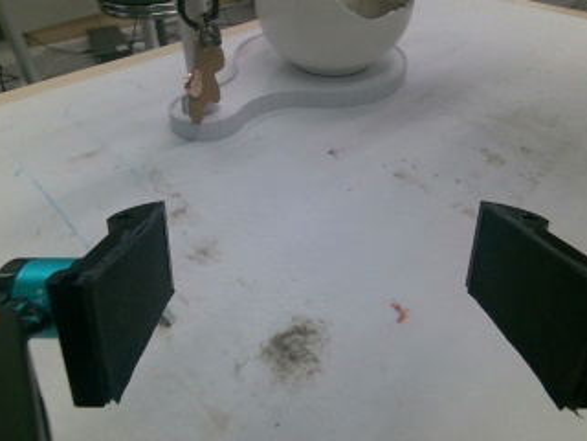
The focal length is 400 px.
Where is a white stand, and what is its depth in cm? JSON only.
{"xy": [263, 85], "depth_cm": 34.3}
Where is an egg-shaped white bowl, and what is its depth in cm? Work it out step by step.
Pixel: (331, 33)
Endpoints: (266, 37), (398, 37)
Apparent span = 398 − 266 = 132 px
Actual span ≈ 11.1 cm
Distance from the camera = focal length × actual span ÷ apparent span = 400 × 11.1 ÷ 132 = 33.6 cm
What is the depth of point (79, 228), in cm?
23.3
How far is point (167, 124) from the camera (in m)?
0.32
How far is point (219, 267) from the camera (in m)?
0.21
